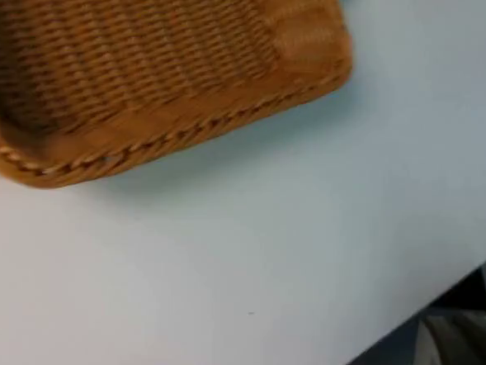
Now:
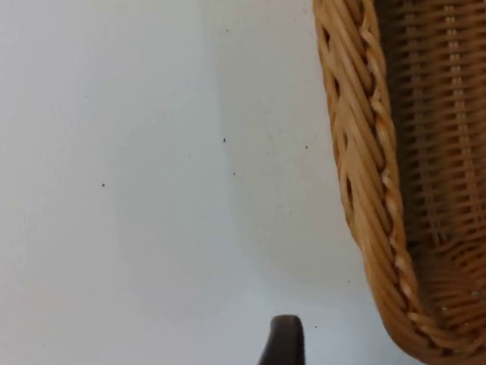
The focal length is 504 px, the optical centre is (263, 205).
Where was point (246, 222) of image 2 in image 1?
out of view
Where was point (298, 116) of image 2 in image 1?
out of view
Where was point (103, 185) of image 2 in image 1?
out of view
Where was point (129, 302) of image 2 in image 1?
out of view
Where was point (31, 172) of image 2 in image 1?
out of view
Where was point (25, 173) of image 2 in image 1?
out of view
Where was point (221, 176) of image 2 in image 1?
out of view
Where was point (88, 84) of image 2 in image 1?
out of view
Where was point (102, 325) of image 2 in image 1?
out of view
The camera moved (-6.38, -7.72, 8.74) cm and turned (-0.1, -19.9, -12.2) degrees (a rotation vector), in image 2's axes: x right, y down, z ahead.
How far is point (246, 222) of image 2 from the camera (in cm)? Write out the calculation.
In image 1: out of view, so can't triangulate
Estimated depth ≈ 22.3 cm
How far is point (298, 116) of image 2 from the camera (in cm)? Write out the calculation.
In image 1: out of view, so can't triangulate
Estimated depth ≈ 22.9 cm
